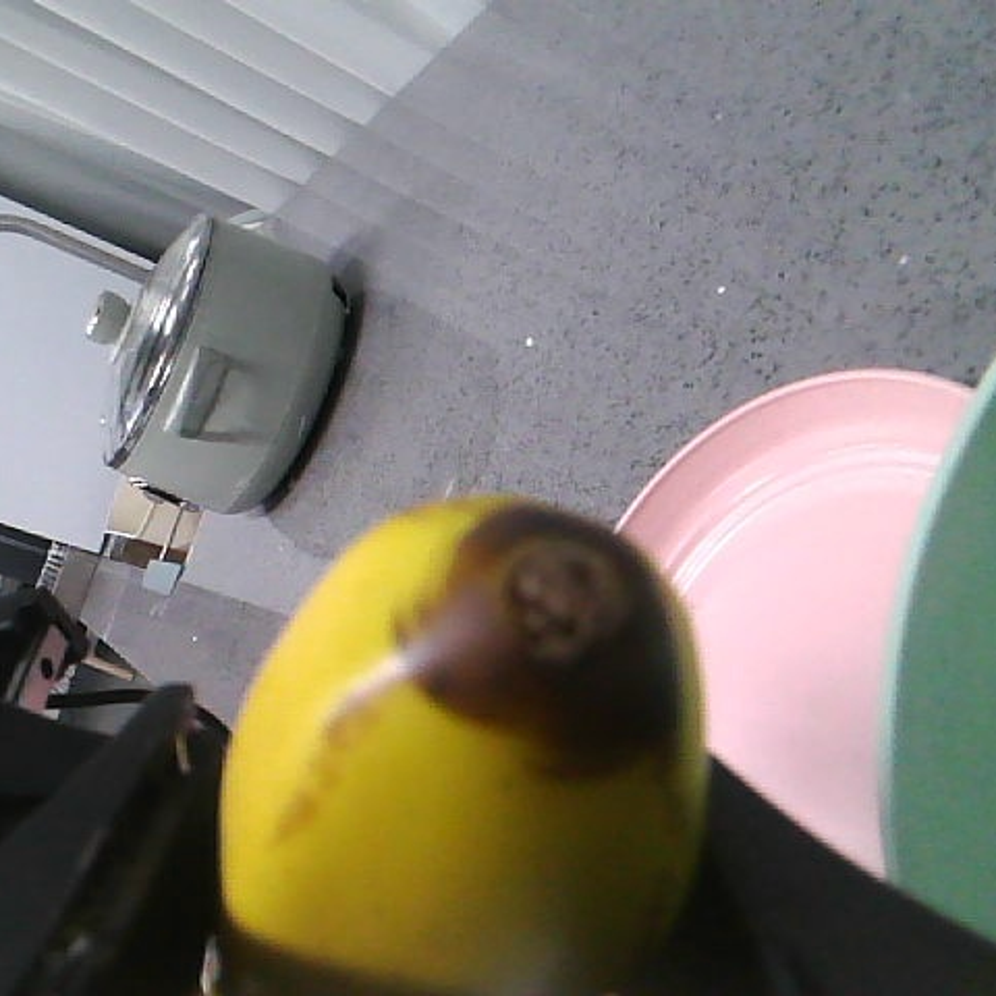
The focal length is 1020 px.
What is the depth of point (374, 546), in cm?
7.6
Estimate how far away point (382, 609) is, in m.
0.07
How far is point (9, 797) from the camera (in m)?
0.16
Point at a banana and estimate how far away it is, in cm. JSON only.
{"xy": [465, 779], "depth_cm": 6.3}
